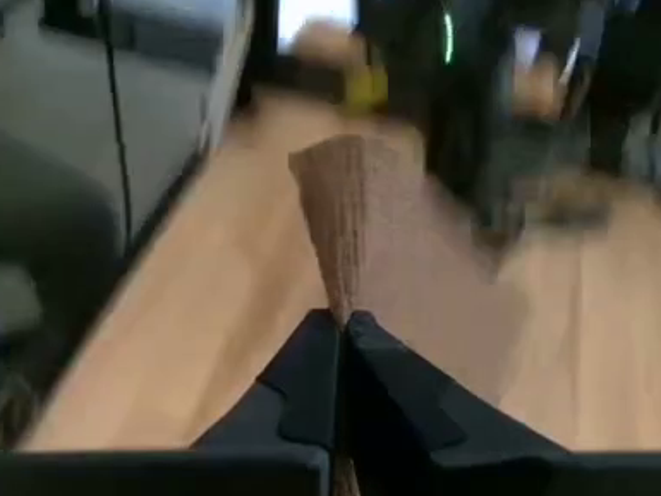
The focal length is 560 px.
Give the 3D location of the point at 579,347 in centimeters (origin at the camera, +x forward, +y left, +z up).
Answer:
(45.5, -19.6, -7.9)

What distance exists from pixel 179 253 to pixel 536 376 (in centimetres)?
30.2

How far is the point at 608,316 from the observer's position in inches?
18.81

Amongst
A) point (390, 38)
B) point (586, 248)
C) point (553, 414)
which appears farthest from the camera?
point (586, 248)

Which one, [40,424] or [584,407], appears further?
[584,407]

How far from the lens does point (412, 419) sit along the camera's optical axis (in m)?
0.07

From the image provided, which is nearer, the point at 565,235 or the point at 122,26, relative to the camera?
the point at 565,235

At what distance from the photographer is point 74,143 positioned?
1620mm

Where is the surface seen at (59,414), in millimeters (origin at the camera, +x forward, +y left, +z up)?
(371, 187, -115)

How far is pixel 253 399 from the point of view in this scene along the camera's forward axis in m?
0.07

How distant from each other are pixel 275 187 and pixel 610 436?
337mm

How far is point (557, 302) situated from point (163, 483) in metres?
0.49

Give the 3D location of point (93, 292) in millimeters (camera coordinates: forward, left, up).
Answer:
(433, 190, -36)

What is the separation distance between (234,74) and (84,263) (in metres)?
0.32

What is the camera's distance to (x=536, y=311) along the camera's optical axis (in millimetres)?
473

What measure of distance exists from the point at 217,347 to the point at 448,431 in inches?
14.68

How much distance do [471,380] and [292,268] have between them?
166 mm

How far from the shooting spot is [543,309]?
475 mm

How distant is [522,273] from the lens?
1.629ft

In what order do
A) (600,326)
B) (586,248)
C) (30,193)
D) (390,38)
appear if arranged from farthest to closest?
(30,193)
(586,248)
(600,326)
(390,38)

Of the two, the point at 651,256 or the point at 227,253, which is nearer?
the point at 227,253

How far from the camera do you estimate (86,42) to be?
2.130 feet

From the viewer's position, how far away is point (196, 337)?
1.383 feet
